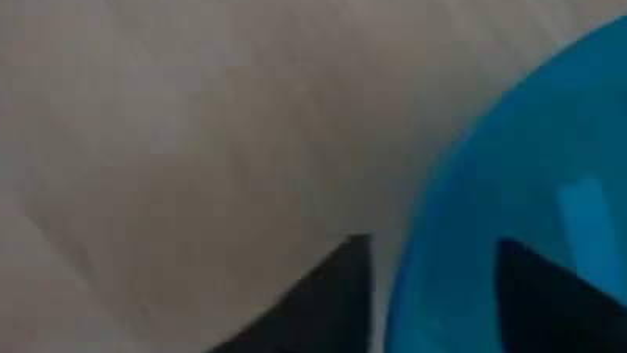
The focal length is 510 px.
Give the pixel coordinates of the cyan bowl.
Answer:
(612,221)

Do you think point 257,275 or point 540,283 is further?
point 257,275

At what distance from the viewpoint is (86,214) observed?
128 mm

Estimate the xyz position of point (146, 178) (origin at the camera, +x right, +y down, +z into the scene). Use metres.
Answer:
(-0.039, 0.000, 0.127)

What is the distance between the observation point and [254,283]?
0.130 m

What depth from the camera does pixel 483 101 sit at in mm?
124

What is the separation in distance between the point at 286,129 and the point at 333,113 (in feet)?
0.039

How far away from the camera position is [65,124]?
0.411 ft

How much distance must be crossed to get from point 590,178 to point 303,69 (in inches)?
3.00

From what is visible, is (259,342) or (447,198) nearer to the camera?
(259,342)

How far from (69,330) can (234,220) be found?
1.90 inches

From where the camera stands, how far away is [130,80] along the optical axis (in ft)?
0.406

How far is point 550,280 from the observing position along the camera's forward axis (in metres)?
0.078

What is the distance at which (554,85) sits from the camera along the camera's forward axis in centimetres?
11.8

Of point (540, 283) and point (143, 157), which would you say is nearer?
point (540, 283)

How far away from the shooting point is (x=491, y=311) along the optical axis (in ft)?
0.411

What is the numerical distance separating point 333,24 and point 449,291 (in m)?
0.071

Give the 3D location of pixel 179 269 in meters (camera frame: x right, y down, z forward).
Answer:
(-0.032, 0.023, 0.130)
